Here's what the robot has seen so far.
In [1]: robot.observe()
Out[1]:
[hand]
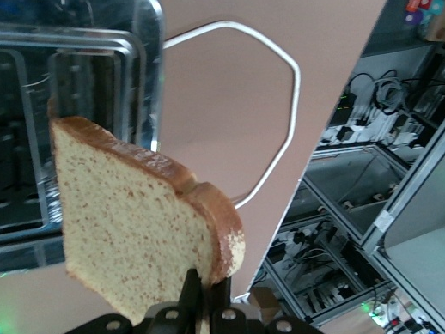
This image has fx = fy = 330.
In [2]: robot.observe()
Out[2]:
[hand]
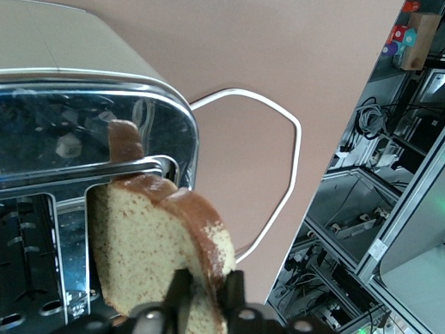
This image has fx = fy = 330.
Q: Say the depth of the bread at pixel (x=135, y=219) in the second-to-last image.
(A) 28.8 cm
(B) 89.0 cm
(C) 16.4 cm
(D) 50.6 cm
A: (C)
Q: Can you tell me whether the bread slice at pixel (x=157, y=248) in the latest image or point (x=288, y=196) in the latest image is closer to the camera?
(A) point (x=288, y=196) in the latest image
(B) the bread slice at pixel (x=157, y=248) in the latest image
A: (B)
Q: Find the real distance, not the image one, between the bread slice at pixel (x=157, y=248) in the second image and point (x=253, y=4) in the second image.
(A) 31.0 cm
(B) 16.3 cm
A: (A)
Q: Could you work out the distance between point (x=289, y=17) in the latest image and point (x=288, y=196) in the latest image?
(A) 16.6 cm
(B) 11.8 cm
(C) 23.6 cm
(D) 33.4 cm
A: (D)
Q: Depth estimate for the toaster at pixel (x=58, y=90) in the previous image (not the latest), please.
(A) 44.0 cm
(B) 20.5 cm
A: (B)
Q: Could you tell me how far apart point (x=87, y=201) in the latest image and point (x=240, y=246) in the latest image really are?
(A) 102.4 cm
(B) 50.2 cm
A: (B)
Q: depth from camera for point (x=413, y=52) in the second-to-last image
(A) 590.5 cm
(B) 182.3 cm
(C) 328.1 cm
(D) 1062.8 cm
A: (B)
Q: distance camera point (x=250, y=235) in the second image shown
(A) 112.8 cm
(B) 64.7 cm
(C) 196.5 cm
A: (B)
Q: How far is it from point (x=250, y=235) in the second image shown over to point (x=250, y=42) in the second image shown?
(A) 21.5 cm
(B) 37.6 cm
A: (B)
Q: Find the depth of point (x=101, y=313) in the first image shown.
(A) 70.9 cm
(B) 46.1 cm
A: (A)
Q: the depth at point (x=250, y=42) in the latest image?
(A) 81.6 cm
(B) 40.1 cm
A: (B)
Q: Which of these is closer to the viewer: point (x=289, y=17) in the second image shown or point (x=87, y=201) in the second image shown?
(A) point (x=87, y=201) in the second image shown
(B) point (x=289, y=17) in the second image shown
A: (A)
